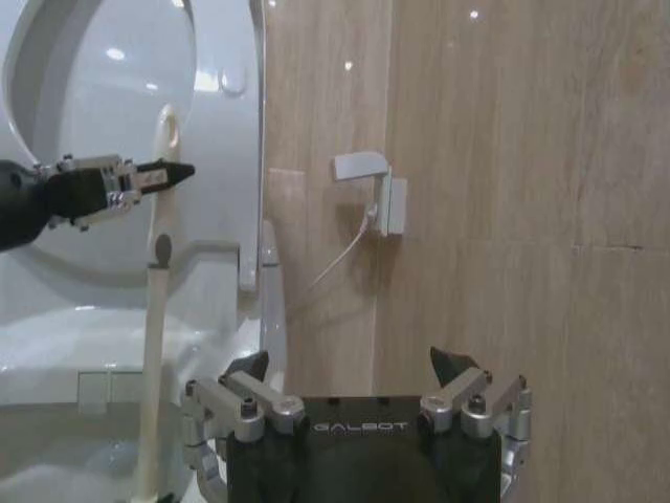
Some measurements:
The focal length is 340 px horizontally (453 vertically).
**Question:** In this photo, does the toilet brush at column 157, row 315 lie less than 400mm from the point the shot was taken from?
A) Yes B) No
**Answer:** A

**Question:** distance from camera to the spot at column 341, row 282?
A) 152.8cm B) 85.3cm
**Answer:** B

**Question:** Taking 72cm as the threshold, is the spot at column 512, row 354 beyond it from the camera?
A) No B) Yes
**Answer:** A

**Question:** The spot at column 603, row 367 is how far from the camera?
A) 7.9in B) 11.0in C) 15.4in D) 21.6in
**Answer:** B

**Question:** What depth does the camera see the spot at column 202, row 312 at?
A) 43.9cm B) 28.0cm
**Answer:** A

